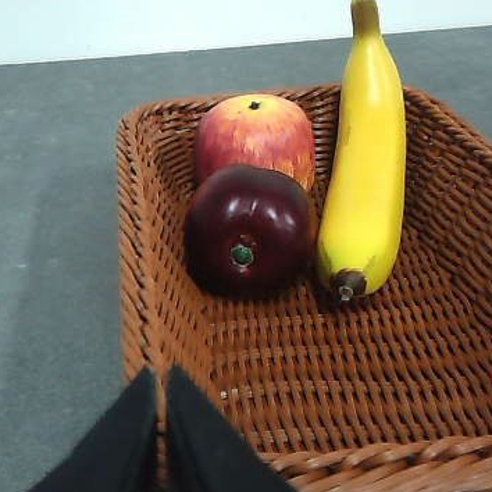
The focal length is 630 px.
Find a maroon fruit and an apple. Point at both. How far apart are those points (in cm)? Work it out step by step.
Maroon fruit: at (252, 223), depth: about 29.0 cm
Apple: at (257, 129), depth: about 33.2 cm
Gap in the image plane: about 5.1 cm
Depth gap = 33.2 - 29.0 = 4.2 cm
Straight-line distance = sqrt(gap in the image plane^2 + depth gap^2) = sqrt(5.1^2 + 4.2^2) = 6.6 cm
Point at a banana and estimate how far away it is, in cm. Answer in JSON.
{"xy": [360, 234], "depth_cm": 29.1}
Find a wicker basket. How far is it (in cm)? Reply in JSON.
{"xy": [439, 392], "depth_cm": 26.1}
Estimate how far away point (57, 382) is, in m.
0.287
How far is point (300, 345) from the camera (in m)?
0.289
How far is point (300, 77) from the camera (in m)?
0.617
